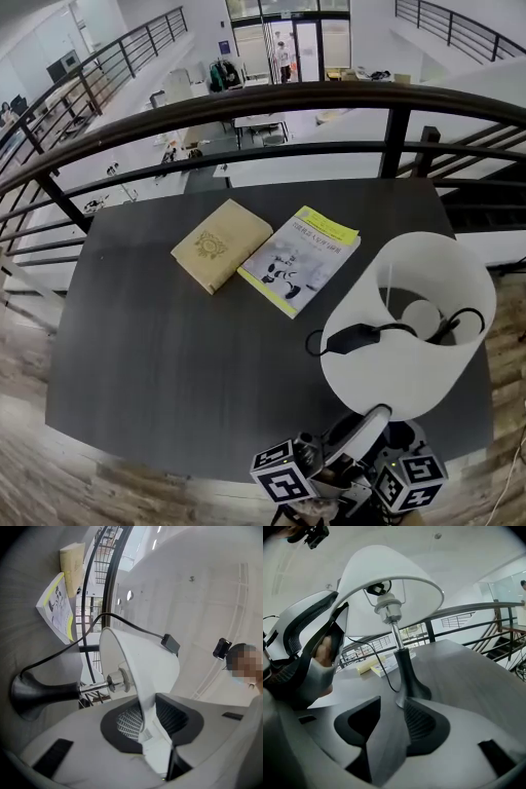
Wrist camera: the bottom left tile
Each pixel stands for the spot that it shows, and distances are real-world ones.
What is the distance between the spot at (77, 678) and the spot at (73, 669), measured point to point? 9.3cm or so.
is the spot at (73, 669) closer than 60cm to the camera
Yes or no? Yes
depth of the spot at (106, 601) It's 57.9cm away.
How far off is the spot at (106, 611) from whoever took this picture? Looks like 61.6cm.
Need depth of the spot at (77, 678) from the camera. 48.9cm, roughly.
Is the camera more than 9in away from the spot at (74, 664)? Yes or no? Yes
